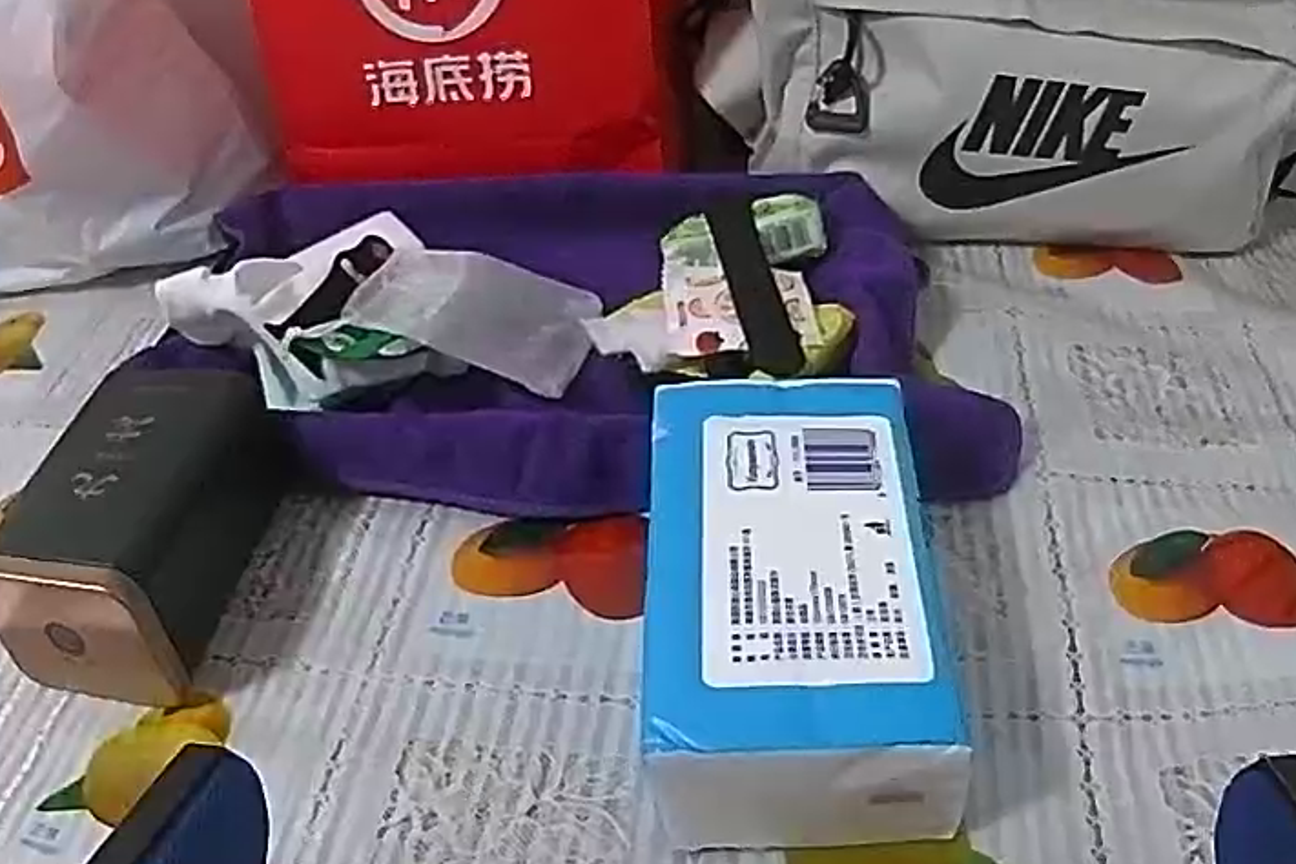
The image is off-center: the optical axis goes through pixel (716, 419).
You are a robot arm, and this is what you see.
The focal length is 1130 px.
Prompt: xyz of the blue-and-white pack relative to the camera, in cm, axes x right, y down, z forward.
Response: 1.5, 5.7, 31.1

